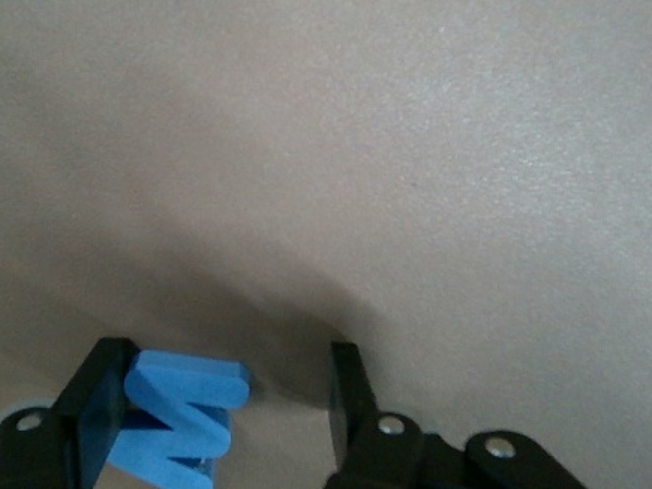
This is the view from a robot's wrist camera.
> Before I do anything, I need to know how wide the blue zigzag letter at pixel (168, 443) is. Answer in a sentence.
Side to side, the width of the blue zigzag letter at pixel (168, 443) is about 2.7 cm.
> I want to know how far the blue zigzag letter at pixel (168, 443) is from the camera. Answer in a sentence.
The blue zigzag letter at pixel (168, 443) appears at a camera distance of 14.7 cm.
